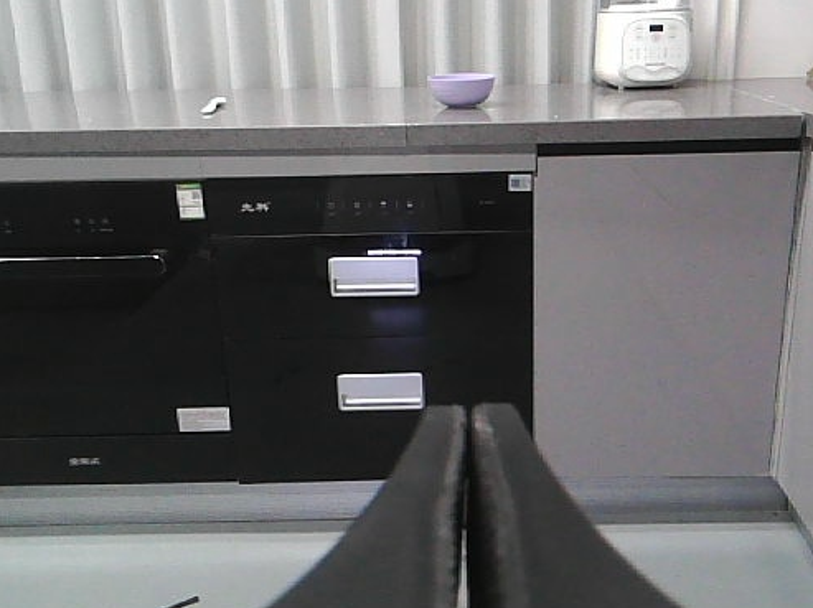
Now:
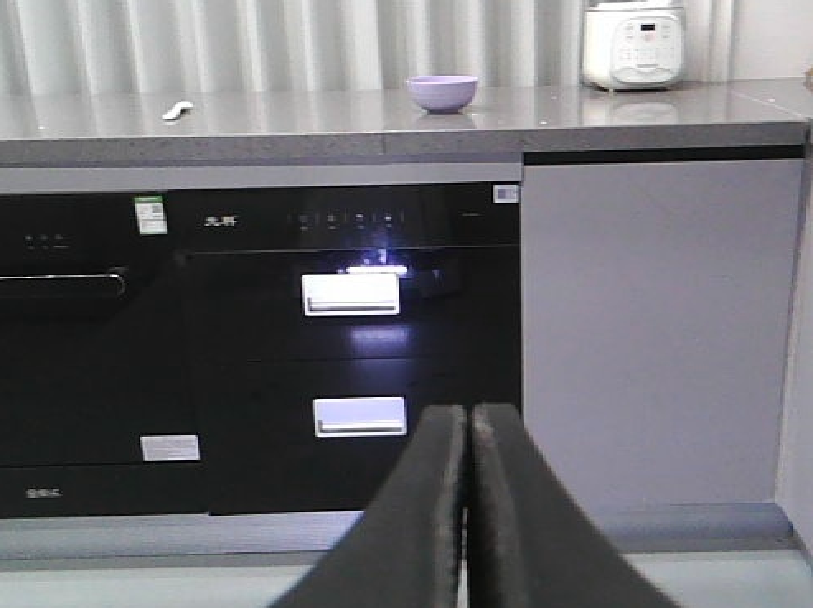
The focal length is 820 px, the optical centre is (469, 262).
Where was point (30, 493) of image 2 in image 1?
[72, 462]
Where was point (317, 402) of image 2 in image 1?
[341, 378]
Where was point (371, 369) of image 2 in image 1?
[392, 347]
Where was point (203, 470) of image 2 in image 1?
[233, 441]
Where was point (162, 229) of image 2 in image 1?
[200, 215]
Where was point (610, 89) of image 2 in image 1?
[620, 87]
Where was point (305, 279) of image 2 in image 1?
[332, 261]
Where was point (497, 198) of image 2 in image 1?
[511, 187]
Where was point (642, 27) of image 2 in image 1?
[650, 27]
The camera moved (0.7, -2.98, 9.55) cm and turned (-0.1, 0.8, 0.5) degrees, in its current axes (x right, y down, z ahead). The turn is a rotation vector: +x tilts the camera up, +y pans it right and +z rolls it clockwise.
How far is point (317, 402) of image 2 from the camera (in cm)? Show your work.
Match in image 1: (341, 378)
Lens distortion: small
Without the rotation = (341, 378) rotated by (0.1, -0.8, -0.5) degrees = (330, 378)
Shift in y = 378 − 402 = -24 px
Pixels from centre = 378 − 262 = 116 px
Depth = (focal length × move down − pixels from centre × move ahead) ÷ shift = (820 × (-2.98) − 116 × 9.55) ÷ (-24) = (-2443.6 − 1107.8) ÷ (-24) = -3551.4 ÷ (-24) = 148.0 cm
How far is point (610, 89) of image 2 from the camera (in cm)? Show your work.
Match in image 1: (620, 87)
Lens distortion: small
Without the rotation = (620, 87) rotated by (0.1, -0.8, -0.5) degrees = (607, 85)
Shift in y = 85 − 89 = -4 px, too small to triangulate
Estimated depth ≈ 174.6 cm
